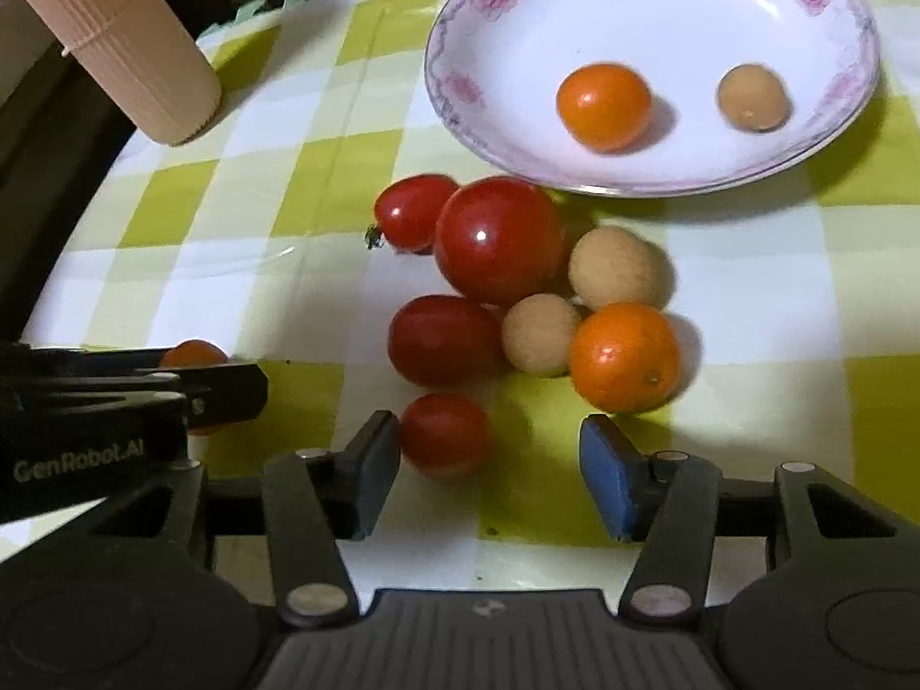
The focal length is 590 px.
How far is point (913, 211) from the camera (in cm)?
16.4
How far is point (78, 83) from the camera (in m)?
0.31
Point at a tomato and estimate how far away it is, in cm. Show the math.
Position in the image: (445, 436)
Edges: (443, 393), (448, 477)
Apparent span = sqrt((448 - 443)**2 + (477 - 393)**2) = 84 px
True span ~ 2.3 cm
Depth = focal length * true span / apparent span = 590 * 2.3 / 84 = 16.2 cm
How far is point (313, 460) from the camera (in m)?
0.10
